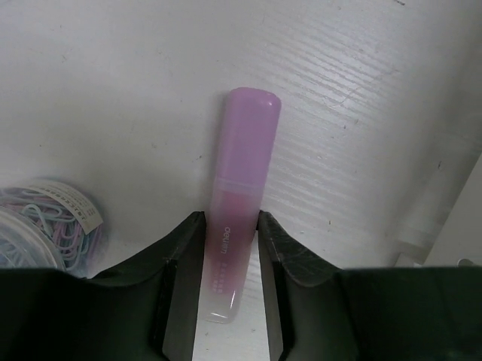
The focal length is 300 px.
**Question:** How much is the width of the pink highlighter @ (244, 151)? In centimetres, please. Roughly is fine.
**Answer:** 2 cm

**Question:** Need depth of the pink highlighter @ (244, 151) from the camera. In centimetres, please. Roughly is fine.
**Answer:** 13 cm

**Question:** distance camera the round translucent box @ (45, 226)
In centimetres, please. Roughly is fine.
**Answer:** 11 cm

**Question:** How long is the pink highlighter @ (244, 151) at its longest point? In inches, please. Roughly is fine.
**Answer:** 4 in

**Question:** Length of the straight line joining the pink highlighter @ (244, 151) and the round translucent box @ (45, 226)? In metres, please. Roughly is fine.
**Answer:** 0.08 m

